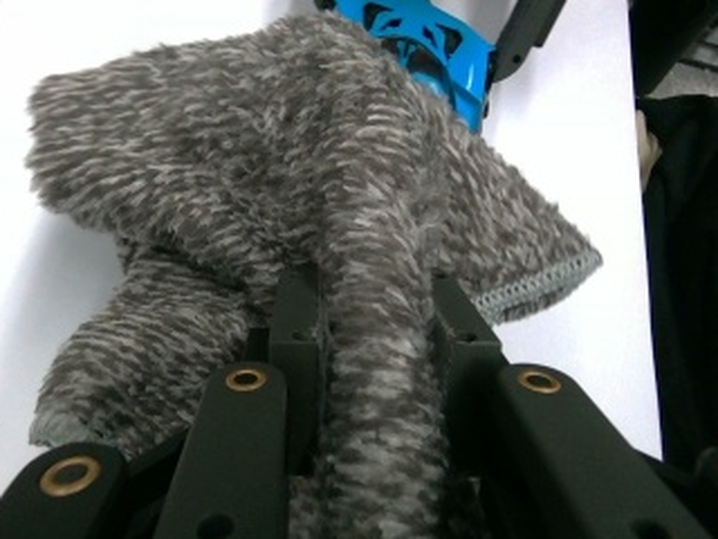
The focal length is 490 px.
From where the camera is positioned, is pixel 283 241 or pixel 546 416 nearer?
pixel 546 416

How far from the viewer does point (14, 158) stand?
15.7 centimetres

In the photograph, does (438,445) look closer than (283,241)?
Yes

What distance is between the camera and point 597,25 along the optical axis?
23.1cm

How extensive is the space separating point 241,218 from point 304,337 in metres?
0.038

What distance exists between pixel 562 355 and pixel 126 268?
14.4 centimetres

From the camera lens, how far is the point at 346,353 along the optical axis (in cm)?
7.6

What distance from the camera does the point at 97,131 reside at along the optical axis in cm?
10.9

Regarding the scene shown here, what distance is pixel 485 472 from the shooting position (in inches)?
2.99

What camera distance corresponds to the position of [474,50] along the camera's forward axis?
0.184m

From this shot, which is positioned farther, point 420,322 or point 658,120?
point 658,120

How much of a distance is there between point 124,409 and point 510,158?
16.6cm

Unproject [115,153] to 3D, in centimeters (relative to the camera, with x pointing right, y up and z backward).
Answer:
(-5.5, 2.6, -10.5)

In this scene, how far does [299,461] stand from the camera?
73mm

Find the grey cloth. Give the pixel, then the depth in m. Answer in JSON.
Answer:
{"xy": [315, 192], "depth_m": 0.092}

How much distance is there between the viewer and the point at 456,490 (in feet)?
0.244

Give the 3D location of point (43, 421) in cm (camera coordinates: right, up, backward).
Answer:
(-6.1, -2.9, -8.9)

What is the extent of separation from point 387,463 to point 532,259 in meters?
0.065
